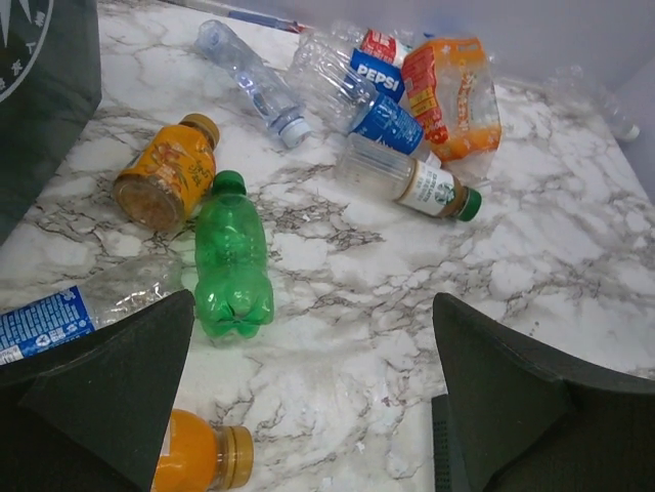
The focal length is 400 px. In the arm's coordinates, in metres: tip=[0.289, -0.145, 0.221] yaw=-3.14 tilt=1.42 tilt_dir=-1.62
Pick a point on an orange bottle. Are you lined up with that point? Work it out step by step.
Orange bottle: pixel (201, 458)
Where the gripper would land if it went straight down: (233, 400)
Error right in the picture: about -0.021 m
Error up in the picture: about -0.045 m
Picture right, in the arm's axes = (cos(yaw), sin(yaw)) = (cos(-3.14), sin(-3.14)) = (-1.000, -0.002)
Picture up, in the arm's axes = (-sin(yaw), cos(yaw)) = (0.002, -1.000)
Move = error right * picture right + error up * picture up = -0.021 * (-1.000, -0.002) + (-0.045) * (0.002, -1.000) = (0.021, 0.045) m
Target = tip + move = (0.289, -0.145) + (0.021, 0.045) = (0.310, -0.100) m
Length of the move = sqrt(0.021^2 + 0.045^2) = 0.050 m
Lined up (within 0.02 m)? 0.050 >= 0.02, so no
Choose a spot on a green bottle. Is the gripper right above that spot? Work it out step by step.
Green bottle: pixel (232, 291)
Where the gripper would land if it went straight down: (233, 400)
Error right in the picture: about -0.017 m
Error up in the picture: about 0.062 m
Picture right, in the arm's axes = (cos(yaw), sin(yaw)) = (cos(-3.14), sin(-3.14)) = (-1.000, -0.002)
Picture up, in the arm's axes = (-sin(yaw), cos(yaw)) = (0.002, -1.000)
Move = error right * picture right + error up * picture up = -0.017 * (-1.000, -0.002) + 0.062 * (0.002, -1.000) = (0.017, -0.062) m
Target = tip + move = (0.289, -0.145) + (0.017, -0.062) = (0.306, -0.207) m
Length of the move = sqrt(0.017^2 + (-0.062)^2) = 0.064 m
Lined up (within 0.02 m)? 0.064 >= 0.02, so no
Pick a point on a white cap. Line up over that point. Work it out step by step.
White cap: pixel (294, 133)
Where the gripper would land if it went straight down: (233, 400)
Error right in the picture: about 0.027 m
Error up in the picture: about 0.268 m
Picture right, in the arm's axes = (cos(yaw), sin(yaw)) = (cos(-3.14), sin(-3.14)) = (-1.000, -0.002)
Picture up, in the arm's axes = (-sin(yaw), cos(yaw)) = (0.002, -1.000)
Move = error right * picture right + error up * picture up = 0.027 * (-1.000, -0.002) + 0.268 * (0.002, -1.000) = (-0.026, -0.268) m
Target = tip + move = (0.289, -0.145) + (-0.026, -0.268) = (0.263, -0.413) m
Length of the move = sqrt((-0.026)^2 + (-0.268)^2) = 0.269 m
Lined up before the move (within 0.02 m)? 0.269 >= 0.02, so no
